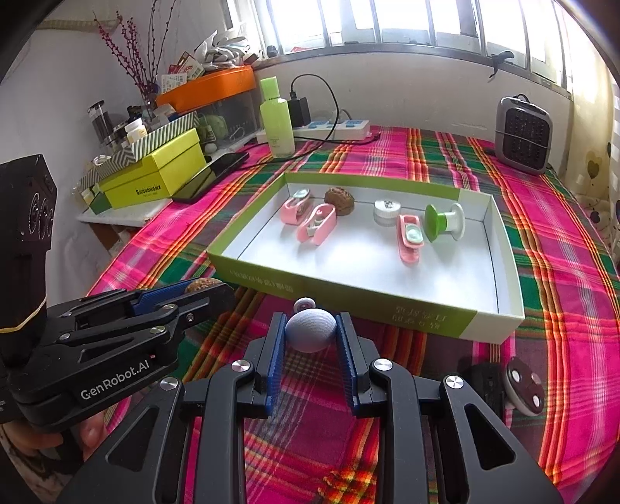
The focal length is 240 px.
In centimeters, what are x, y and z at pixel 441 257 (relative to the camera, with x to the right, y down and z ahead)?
(11.8, -0.3, 18.6)

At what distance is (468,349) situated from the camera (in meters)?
0.129

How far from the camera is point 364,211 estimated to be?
9.75 inches

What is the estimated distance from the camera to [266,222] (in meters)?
0.261

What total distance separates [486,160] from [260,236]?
0.411 m

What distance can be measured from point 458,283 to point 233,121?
644 mm

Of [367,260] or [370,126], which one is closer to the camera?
[367,260]

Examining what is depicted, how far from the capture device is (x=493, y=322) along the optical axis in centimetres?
10.9

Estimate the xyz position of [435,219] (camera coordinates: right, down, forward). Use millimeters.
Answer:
(110, -35, 183)

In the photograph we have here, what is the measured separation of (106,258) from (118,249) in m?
0.093

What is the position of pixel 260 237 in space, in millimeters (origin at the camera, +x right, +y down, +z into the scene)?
(-50, -24, 246)

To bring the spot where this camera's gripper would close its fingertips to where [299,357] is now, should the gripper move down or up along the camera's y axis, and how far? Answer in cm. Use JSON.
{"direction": "down", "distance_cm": 2.9}

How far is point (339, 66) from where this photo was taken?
1.545 feet

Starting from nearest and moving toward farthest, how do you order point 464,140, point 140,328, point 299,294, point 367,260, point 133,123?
point 140,328
point 299,294
point 367,260
point 133,123
point 464,140

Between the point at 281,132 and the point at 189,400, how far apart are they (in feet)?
1.363

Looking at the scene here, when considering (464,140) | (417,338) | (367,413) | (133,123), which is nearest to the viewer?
(367,413)

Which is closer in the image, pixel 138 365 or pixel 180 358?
pixel 138 365

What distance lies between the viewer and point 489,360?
11.8cm

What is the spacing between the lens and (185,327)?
110mm

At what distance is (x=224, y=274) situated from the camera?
203 mm

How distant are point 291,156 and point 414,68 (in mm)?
407

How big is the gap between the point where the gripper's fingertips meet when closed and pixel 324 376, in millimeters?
40

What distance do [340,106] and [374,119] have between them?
0.100 metres

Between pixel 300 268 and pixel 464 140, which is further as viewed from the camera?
pixel 464 140

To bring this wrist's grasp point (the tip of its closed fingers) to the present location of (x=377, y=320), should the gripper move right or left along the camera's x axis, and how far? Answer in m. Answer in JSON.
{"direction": "right", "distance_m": 0.047}

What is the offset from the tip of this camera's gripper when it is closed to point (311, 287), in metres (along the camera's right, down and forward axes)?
(0.001, -0.019, 0.028)

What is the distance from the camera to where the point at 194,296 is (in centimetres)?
12.5
